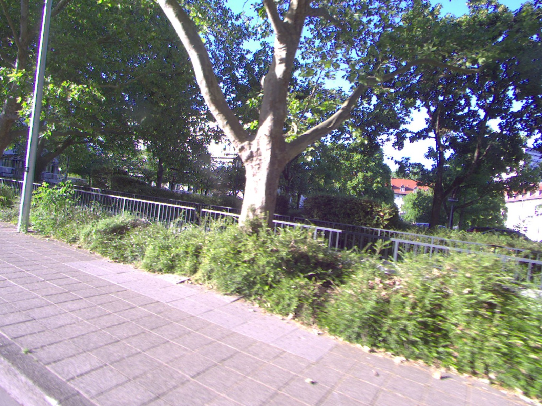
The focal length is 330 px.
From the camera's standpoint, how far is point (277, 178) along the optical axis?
557cm

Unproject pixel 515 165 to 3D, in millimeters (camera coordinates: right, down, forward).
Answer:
(14444, -2158, 19185)

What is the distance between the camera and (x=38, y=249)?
6.26m

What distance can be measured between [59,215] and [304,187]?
85.3 ft

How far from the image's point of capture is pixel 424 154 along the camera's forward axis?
24.7 metres

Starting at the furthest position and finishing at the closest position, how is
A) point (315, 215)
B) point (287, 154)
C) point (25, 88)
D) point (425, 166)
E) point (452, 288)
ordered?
point (425, 166), point (315, 215), point (25, 88), point (287, 154), point (452, 288)

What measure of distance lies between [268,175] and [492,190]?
2088 centimetres

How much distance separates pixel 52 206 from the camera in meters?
8.55

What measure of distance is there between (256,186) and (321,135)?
5.04 feet

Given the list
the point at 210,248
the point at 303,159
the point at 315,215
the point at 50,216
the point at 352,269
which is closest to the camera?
the point at 352,269

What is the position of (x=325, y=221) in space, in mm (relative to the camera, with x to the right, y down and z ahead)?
(1856, 610, 11372)

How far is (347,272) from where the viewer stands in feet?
15.6

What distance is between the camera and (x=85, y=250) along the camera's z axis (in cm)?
653

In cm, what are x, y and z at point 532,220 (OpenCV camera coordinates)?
(5700, 360, 7053)

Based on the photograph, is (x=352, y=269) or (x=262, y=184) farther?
(x=262, y=184)

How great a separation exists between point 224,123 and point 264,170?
1.01 metres

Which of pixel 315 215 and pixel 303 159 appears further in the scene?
pixel 315 215

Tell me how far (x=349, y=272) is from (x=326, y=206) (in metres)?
7.26

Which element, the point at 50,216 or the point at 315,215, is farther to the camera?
the point at 315,215

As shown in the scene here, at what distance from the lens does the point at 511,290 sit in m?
3.75

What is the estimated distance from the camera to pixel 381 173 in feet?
160

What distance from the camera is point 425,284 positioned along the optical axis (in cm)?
379

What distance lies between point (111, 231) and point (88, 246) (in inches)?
19.4
